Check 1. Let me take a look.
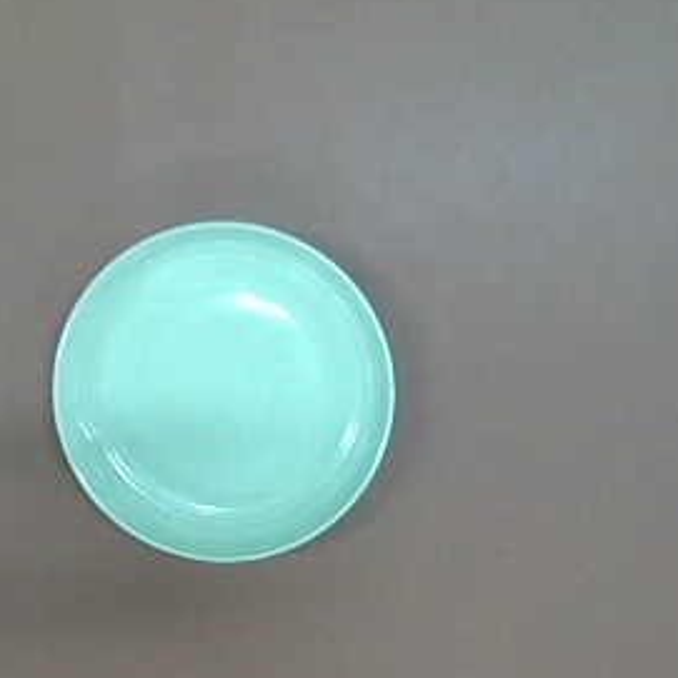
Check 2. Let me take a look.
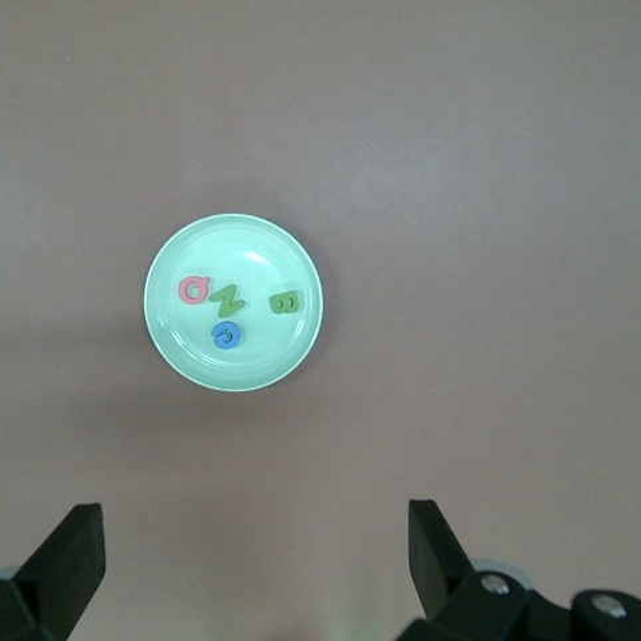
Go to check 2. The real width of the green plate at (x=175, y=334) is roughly 20cm.
